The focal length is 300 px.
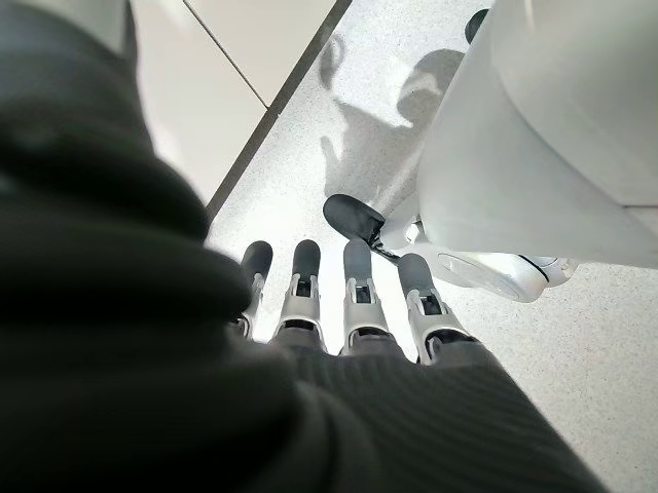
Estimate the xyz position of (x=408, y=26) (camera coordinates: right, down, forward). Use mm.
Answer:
(172, -369, 500)

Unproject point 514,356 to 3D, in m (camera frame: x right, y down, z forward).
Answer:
(0.331, 0.169, 0.479)

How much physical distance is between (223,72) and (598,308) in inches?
24.75

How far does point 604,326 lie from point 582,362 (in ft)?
0.213

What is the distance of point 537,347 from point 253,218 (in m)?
0.509

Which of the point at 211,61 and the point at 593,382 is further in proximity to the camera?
the point at 593,382

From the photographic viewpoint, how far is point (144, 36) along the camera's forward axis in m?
0.242

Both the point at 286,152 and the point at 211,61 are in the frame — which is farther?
the point at 286,152

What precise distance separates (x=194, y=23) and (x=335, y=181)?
1.022 feet

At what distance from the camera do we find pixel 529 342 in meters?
0.475

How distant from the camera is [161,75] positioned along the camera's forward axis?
0.277m

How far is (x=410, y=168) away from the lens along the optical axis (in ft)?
1.672

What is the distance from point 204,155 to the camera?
0.401 meters

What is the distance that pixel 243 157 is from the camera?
49.2cm

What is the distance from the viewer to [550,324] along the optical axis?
0.470 m

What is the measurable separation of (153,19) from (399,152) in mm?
390

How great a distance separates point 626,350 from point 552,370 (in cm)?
11.9

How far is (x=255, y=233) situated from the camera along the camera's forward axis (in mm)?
557

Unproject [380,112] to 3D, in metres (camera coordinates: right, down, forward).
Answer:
(0.130, -0.232, 0.514)

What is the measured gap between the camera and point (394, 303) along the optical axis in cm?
52.1
